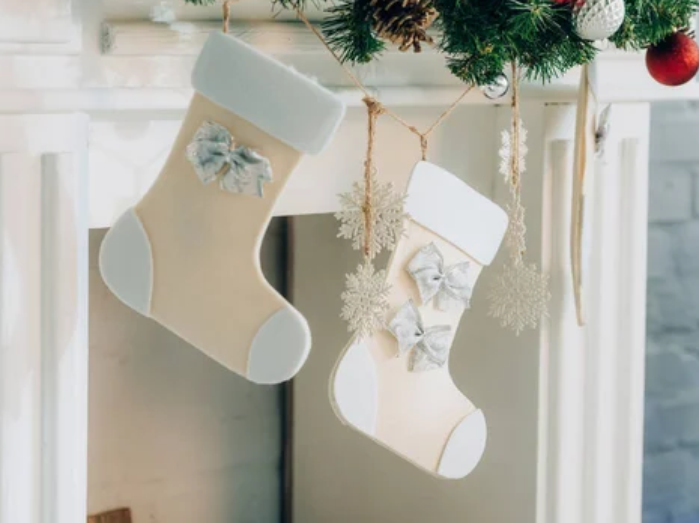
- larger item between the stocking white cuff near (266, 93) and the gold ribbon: the gold ribbon
